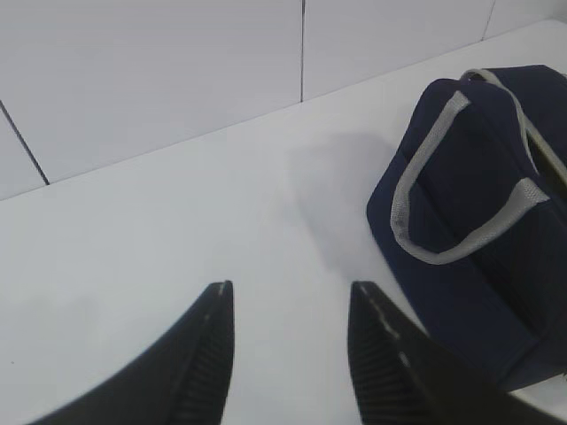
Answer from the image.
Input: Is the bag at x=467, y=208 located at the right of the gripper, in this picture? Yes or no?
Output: yes
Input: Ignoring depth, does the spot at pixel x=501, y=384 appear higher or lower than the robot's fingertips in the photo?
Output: lower
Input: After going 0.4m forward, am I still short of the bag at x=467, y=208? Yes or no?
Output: no
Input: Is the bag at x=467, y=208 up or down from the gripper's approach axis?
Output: down
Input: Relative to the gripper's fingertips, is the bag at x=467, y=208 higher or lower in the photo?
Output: higher
